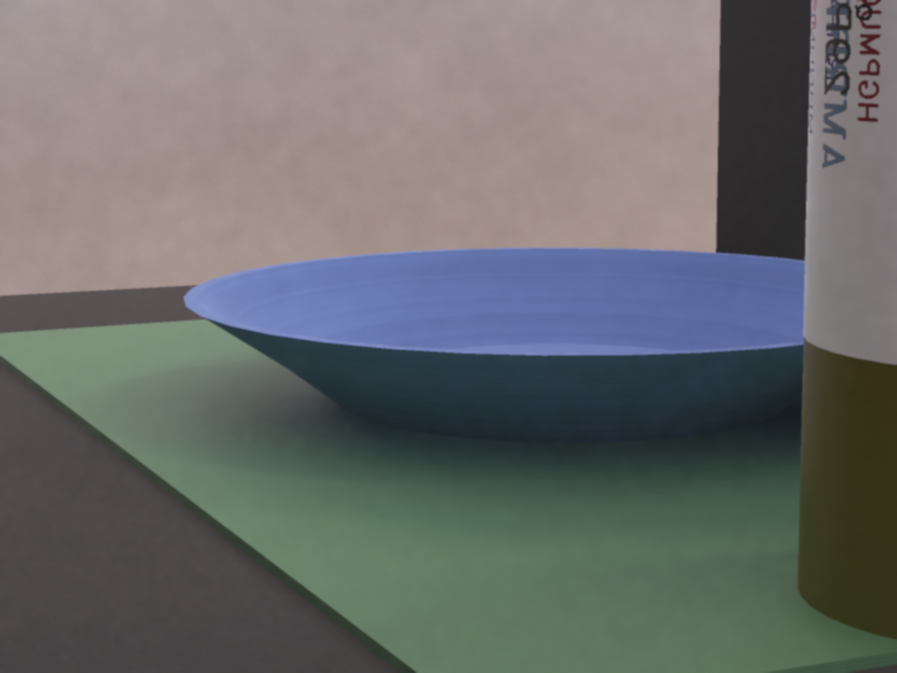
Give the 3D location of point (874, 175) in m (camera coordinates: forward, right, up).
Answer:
(0.285, 0.060, 0.023)

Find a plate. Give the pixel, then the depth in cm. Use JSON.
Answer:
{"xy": [531, 320], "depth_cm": 53.1}

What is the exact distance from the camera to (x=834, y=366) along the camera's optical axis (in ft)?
0.969

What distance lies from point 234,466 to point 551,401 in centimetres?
6.4

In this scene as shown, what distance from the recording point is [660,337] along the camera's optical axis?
518 millimetres

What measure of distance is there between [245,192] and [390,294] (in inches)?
14.93

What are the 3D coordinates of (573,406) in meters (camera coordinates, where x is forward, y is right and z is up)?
(0.407, 0.025, -0.014)

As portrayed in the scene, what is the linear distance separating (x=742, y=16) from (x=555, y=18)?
266 millimetres

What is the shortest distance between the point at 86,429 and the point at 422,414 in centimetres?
7.8

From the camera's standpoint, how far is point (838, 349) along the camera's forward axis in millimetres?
294

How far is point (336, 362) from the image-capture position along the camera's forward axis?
16.15 inches

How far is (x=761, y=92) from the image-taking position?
66.6 cm

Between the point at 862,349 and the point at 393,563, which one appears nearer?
the point at 862,349

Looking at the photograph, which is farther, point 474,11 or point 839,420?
point 474,11

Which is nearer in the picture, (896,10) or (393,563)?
(896,10)

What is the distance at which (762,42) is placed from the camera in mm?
663

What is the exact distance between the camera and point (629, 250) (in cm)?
54.9

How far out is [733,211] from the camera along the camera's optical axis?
0.695 metres
